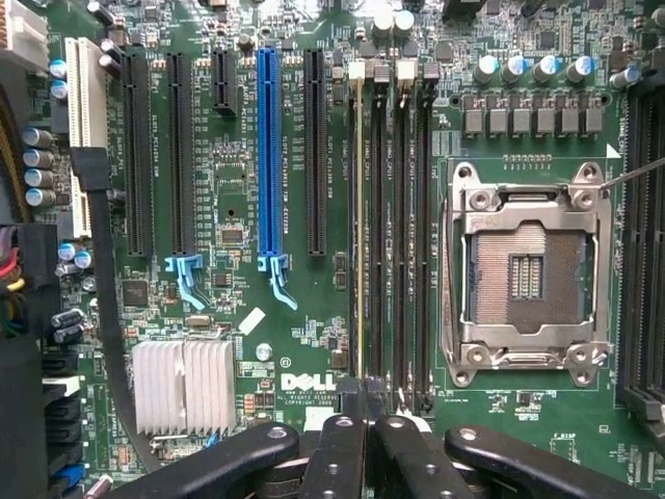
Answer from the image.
Compute the depth of point (227, 399) in camera coordinates. Roughly is fine.
=> 19 cm.
Compute the depth of point (221, 412) in camera coordinates. Roughly is fine.
=> 19 cm.
Compute the depth of point (335, 443) in camera coordinates. Roughly is fine.
=> 10 cm.
